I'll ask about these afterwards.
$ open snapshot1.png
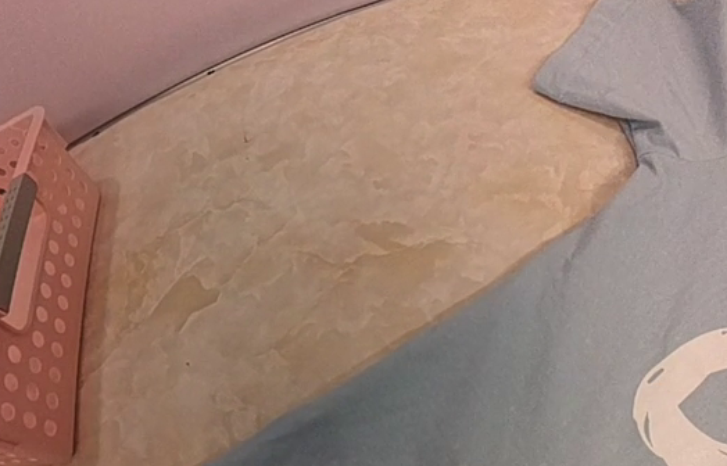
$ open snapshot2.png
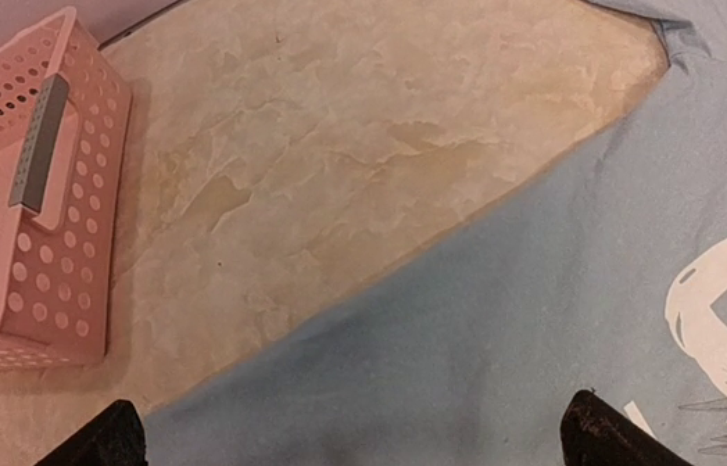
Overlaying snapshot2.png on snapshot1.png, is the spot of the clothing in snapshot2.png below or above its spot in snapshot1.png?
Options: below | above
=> above
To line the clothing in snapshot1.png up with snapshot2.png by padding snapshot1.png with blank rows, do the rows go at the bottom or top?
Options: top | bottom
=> bottom
